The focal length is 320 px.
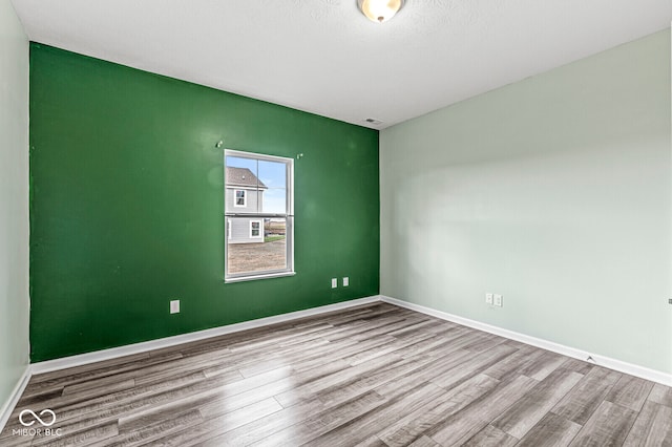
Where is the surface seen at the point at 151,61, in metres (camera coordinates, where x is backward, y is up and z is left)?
(-2.83, 1.44, 1.63)

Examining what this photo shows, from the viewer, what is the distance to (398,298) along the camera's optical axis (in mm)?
4582

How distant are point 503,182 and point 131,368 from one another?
386cm

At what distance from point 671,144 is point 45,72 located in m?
4.85

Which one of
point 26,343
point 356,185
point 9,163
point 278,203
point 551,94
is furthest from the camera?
point 356,185

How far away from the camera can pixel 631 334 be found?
253 centimetres

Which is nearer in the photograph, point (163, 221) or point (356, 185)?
point (163, 221)

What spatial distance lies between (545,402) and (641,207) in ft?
5.49

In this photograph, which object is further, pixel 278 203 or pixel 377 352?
pixel 278 203

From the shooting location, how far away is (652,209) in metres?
2.42

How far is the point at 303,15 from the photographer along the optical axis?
7.27ft

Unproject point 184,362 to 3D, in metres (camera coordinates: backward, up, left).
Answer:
(-2.73, -1.19, 1.30)

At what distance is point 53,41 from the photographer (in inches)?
99.7

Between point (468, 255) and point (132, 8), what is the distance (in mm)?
3735

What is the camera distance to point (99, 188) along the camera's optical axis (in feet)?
9.14

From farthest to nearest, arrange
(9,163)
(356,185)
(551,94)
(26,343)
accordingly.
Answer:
1. (356,185)
2. (551,94)
3. (26,343)
4. (9,163)

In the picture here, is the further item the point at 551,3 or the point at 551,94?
the point at 551,94

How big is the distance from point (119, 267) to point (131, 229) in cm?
35

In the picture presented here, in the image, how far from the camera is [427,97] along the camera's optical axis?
11.9ft

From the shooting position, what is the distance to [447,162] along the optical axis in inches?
154

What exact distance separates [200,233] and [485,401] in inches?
113

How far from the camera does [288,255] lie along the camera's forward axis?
401 centimetres

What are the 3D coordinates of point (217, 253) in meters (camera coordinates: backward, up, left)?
(-3.40, -0.32, 1.26)
